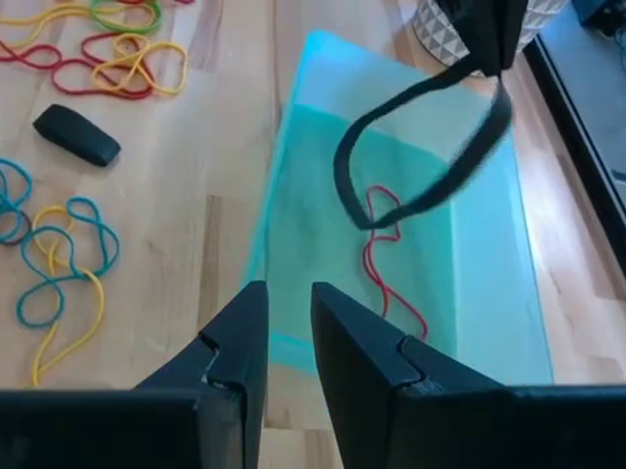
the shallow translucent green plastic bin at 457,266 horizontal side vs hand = right
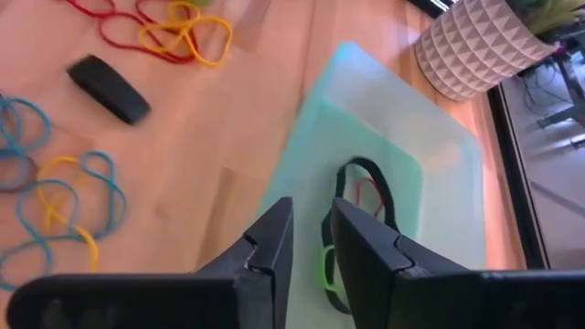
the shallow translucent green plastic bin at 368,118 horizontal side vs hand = right
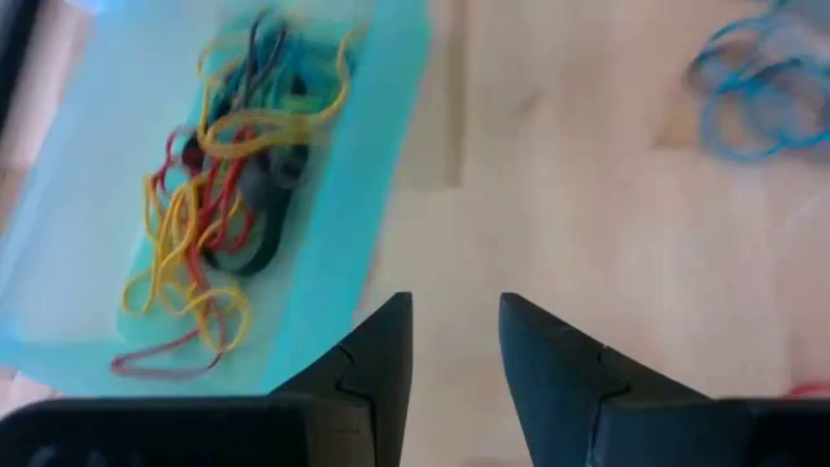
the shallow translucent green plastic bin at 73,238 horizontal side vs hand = left
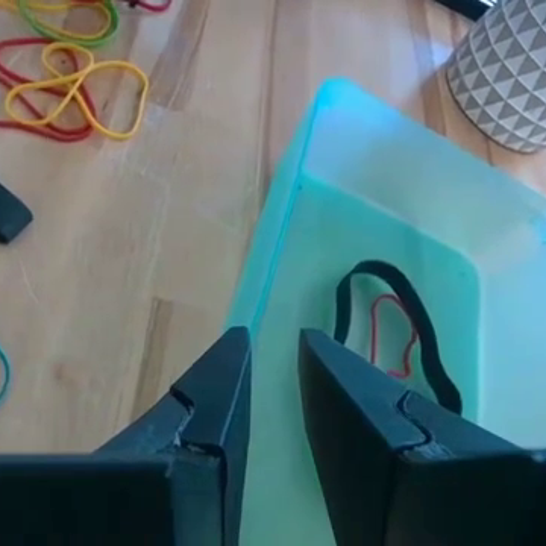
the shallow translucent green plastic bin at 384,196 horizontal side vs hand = right
